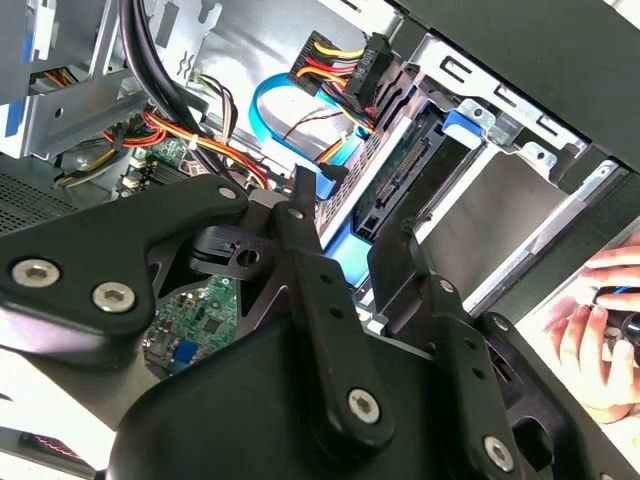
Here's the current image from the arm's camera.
distance from camera to the spot at (584, 180)? Use millimeters. No need to be exact. Just the number. Answer: 168
distance from camera to the spot at (552, 236)? Use millimeters. No need to be exact. Just the number. Answer: 181
distance from camera to the spot at (502, 455)? Use millimeters. No need to be exact. Just the number. Answer: 68
